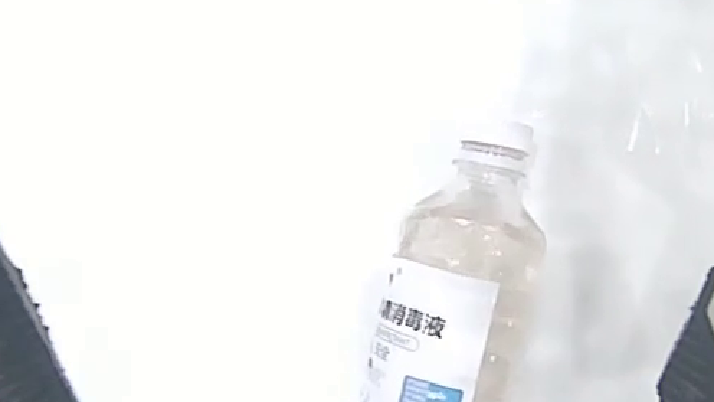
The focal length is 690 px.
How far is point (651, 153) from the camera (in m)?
0.33
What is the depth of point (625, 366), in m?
0.33
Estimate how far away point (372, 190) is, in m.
0.34
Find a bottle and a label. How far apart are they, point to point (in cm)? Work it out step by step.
Bottle: pixel (458, 300), depth ~ 26.7 cm
Label: pixel (425, 353), depth ~ 26.8 cm
Difference across the image ~ 2.4 cm
Depth difference = 26.8 - 26.7 = 0.1 cm
Total distance = sqrt(difference across the image**2 + depth difference**2) = sqrt(2.4**2 + 0.1**2) = 2.4 cm
